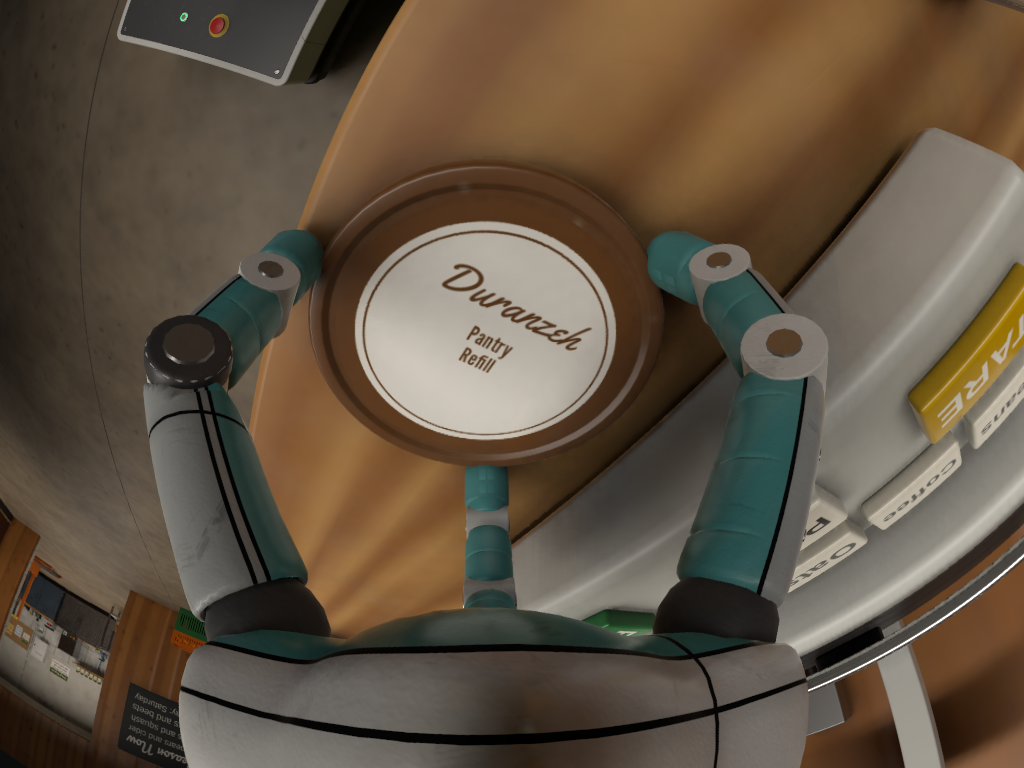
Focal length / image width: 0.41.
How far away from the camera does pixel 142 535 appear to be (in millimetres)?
2157

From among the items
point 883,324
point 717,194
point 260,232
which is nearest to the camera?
point 883,324

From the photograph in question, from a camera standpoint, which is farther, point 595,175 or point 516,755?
point 595,175

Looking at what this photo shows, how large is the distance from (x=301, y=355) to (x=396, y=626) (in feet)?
0.439

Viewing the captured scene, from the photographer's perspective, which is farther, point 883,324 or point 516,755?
point 883,324

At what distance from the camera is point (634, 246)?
0.110 metres

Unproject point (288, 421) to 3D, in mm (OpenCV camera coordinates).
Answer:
(-96, 16, 164)

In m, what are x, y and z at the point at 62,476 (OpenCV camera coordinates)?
(-3.227, 0.664, 1.731)

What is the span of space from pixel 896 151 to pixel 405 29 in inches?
6.60

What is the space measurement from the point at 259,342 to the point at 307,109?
1027 millimetres

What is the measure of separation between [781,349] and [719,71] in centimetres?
8.3

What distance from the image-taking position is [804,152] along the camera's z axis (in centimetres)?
9.8

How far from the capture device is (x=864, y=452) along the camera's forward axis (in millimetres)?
102

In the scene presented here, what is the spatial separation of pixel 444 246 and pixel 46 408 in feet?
9.388

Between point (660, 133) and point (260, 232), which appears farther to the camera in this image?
point (260, 232)

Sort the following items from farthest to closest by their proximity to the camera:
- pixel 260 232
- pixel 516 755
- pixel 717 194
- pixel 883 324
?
pixel 260 232, pixel 717 194, pixel 883 324, pixel 516 755

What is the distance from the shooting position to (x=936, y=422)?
0.268 feet

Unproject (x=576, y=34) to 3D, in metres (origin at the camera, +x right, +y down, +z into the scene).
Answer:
(0.016, -0.089, 0.081)

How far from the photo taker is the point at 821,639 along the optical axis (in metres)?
0.149

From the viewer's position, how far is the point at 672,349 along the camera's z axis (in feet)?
0.485

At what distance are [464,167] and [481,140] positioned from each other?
0.041 ft

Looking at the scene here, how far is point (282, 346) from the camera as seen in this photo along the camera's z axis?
0.139 meters

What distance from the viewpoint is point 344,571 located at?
0.262 m
